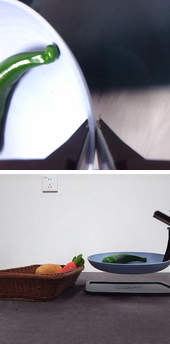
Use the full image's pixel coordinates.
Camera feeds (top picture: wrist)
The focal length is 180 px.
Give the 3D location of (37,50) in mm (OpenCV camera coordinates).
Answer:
(-39, -29, 154)

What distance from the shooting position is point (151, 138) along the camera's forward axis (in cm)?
19.3

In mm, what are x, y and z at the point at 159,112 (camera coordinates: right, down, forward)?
(78, 28, 189)

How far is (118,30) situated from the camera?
20.9 centimetres

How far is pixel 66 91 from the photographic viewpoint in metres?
0.14

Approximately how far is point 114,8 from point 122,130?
141 mm

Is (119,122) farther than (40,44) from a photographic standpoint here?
Yes

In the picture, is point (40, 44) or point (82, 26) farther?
point (82, 26)

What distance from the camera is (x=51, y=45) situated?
0.14 metres

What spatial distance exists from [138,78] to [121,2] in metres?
0.09

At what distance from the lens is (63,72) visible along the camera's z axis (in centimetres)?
14.3

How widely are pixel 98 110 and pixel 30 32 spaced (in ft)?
0.40

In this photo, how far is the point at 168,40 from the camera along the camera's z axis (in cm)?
18.1

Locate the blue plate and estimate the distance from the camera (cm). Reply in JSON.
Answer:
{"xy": [50, 113], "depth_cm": 15.9}

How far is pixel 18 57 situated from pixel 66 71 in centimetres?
4.4

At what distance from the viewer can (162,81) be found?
18.4 centimetres

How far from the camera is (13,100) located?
0.18m

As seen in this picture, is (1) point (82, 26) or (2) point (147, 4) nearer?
(2) point (147, 4)
